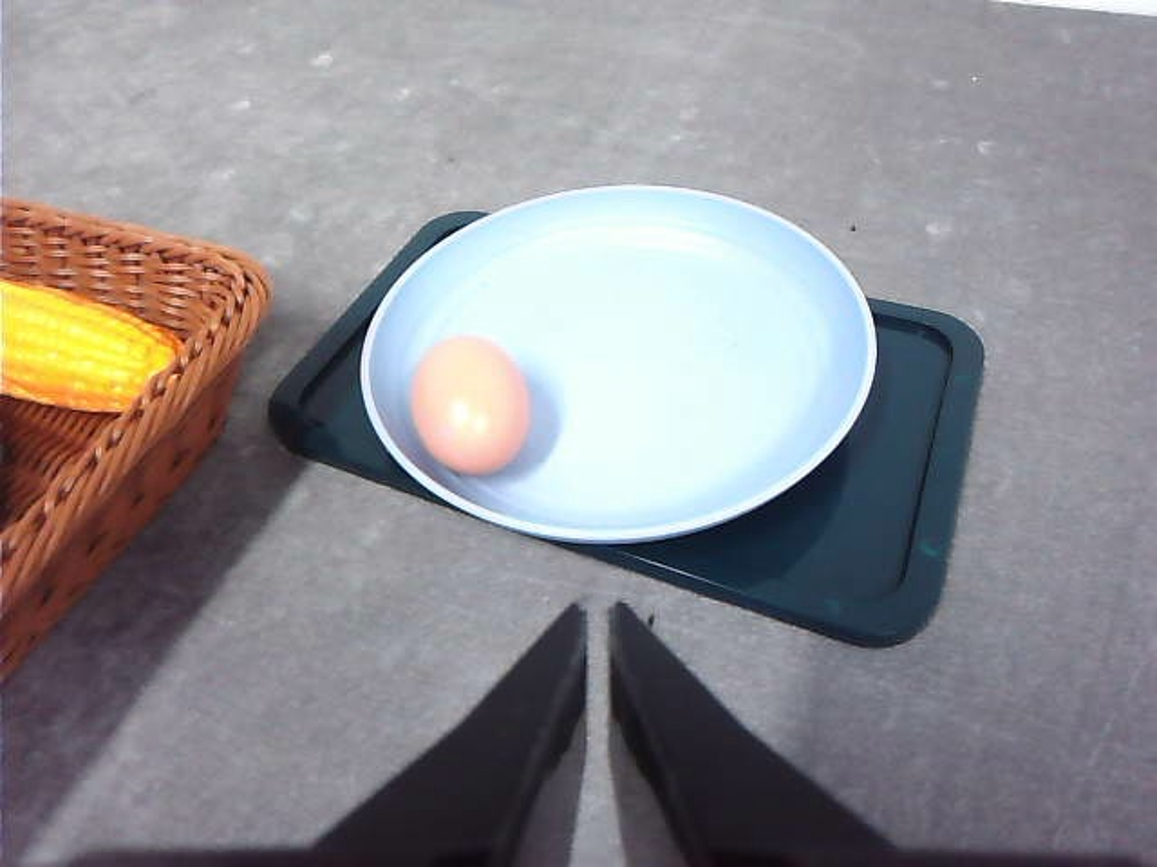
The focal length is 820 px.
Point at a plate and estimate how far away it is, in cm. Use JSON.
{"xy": [689, 338], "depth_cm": 34.7}
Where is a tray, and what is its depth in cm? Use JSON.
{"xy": [841, 559], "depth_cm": 28.2}
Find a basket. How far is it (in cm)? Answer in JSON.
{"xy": [85, 477], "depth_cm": 24.5}
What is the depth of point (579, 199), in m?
0.382
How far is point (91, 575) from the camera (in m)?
0.280
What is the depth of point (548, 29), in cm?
57.2
